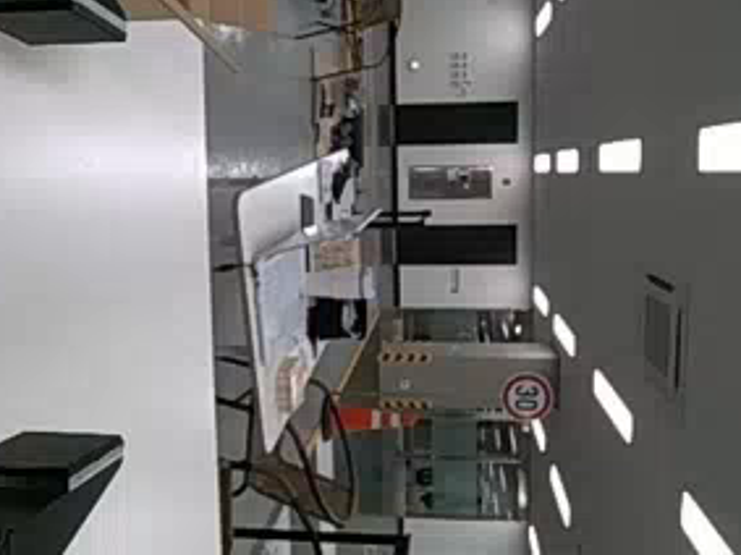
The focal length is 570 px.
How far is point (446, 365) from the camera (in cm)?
847.1
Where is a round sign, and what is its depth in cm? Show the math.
Position in the image: (530, 393)
Edge pixels: (504, 395), (551, 395)
Size in pixels = 551 - 504 = 47 px
Actual size ≈ 42.1 cm
Distance from the camera = focal length * actual size / size in pixels = 570 * 42.1 / 47 = 510.6 cm
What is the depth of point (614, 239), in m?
5.611
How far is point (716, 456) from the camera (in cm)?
343.3
